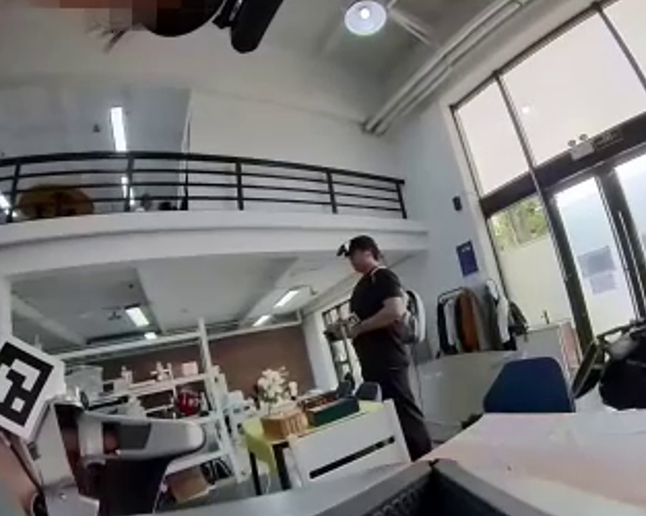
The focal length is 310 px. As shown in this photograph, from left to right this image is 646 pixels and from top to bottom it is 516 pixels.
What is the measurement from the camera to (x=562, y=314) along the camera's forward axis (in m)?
2.93

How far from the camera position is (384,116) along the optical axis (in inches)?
204.03

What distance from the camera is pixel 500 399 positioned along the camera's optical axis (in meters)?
1.11

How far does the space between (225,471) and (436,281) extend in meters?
3.96

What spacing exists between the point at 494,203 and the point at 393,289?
2.83 metres

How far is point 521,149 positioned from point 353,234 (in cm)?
253.4

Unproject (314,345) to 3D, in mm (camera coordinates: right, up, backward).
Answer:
(-253, -2046, -7387)

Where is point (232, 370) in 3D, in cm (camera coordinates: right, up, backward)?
(-218.1, -248.9, -718.7)

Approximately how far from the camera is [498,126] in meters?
3.89

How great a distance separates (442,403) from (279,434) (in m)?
2.43

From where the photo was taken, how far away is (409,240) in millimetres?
4601

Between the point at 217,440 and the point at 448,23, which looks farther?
the point at 448,23

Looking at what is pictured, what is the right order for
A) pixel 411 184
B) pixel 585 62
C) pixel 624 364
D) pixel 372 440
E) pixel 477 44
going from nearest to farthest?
pixel 372 440, pixel 624 364, pixel 585 62, pixel 477 44, pixel 411 184

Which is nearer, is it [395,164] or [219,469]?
[219,469]

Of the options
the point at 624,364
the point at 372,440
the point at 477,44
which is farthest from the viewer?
the point at 477,44

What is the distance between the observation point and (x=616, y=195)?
2.43 metres

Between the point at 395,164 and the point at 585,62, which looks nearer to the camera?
the point at 585,62

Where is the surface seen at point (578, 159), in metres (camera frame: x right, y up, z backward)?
(2.811, 1.289, -2.772)

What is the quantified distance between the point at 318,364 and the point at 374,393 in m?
5.87

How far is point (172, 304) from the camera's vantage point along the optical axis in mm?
5701

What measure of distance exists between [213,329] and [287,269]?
3.61 metres

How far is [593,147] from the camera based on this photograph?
260.5cm

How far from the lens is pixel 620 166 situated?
7.819ft
